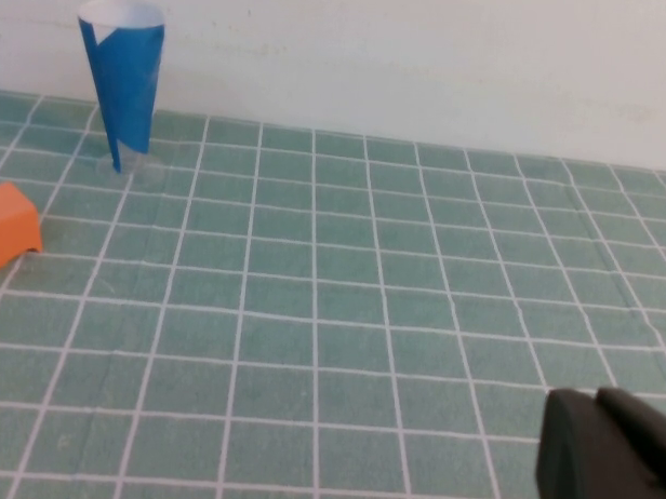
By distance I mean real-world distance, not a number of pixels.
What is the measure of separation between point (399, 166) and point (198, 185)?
175 millimetres

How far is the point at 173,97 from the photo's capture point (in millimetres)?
575

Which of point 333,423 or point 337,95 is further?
point 337,95

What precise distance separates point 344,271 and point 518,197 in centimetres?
19.2

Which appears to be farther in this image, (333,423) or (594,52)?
(594,52)

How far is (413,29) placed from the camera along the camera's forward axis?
1.770 ft

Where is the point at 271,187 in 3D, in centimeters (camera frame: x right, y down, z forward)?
(-4.8, -4.9, 51.3)

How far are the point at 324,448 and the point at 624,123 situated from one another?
17.02 inches

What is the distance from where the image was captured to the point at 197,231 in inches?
18.00

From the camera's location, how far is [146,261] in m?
0.426

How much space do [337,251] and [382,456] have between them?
0.163m

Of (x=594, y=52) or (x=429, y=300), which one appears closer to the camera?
(x=429, y=300)

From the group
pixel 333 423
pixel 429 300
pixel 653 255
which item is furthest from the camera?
pixel 653 255

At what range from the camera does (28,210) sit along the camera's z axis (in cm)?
39.8

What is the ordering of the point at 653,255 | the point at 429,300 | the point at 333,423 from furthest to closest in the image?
the point at 653,255
the point at 429,300
the point at 333,423

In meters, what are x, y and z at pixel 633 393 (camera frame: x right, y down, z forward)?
(0.186, 0.090, 0.411)

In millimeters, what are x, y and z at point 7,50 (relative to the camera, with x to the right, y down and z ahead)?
(-271, -166, 546)

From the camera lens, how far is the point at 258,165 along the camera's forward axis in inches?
20.95

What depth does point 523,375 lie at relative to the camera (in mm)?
407

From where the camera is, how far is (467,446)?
0.361m

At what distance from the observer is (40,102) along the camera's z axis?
55.0cm

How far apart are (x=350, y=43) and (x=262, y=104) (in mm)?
95

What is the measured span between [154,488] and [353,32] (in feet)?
1.262
